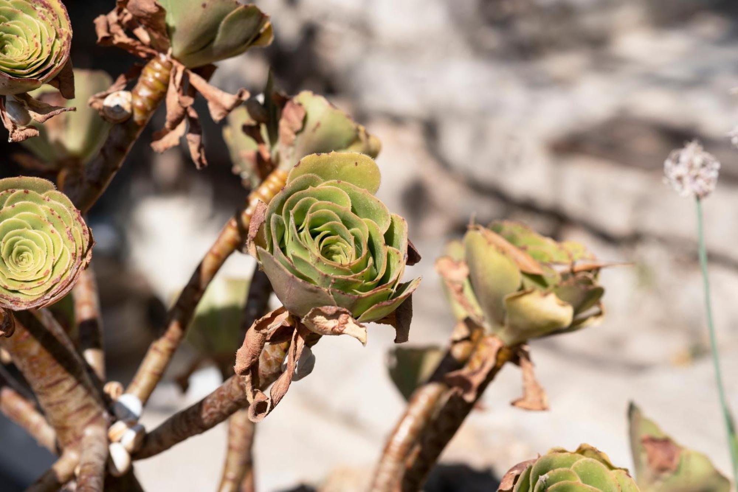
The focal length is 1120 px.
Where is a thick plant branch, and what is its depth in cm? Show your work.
Location: (197, 291)
Endpoints: (135, 395), (274, 171)
Size in pixels = √((274 - 135)² + (395 - 171)²) = 264 px
Physical size ≈ 13.5 cm
Distance = focal length · physical size / size in pixels = 1120 · 13.5 / 264 = 57.3 cm
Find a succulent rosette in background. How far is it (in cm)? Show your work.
Location: (336, 244)
Endpoints: (304, 157), (364, 340)
Size in pixels = √((364 - 304)² + (340 - 157)²) = 193 px
Physical size ≈ 7.5 cm
Distance = focal length · physical size / size in pixels = 1120 · 7.5 / 193 = 43.5 cm
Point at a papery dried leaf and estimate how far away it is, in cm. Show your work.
Location: (281, 381)
Endpoints: (254, 422), (307, 330)
Size in pixels = √((307 - 254)² + (422 - 330)²) = 106 px
Physical size ≈ 4.3 cm
Distance = focal length · physical size / size in pixels = 1120 · 4.3 / 106 = 45.4 cm
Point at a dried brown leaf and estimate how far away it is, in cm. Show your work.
Location: (334, 323)
Endpoints: (304, 315), (366, 331)
Size in pixels = √((366 - 304)² + (331 - 315)²) = 64 px
Physical size ≈ 2.4 cm
Distance = focal length · physical size / size in pixels = 1120 · 2.4 / 64 = 42.0 cm
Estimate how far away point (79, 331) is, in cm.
63.6
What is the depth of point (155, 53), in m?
0.537
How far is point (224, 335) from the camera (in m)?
0.679
